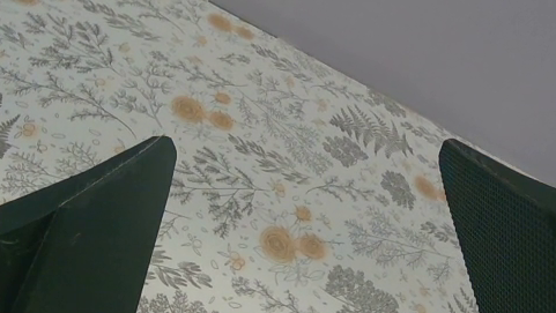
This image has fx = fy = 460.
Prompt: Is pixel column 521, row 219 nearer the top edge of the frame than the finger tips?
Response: no

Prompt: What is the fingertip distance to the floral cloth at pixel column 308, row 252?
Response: about 13.6 in

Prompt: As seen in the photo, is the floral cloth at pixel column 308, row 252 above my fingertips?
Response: no

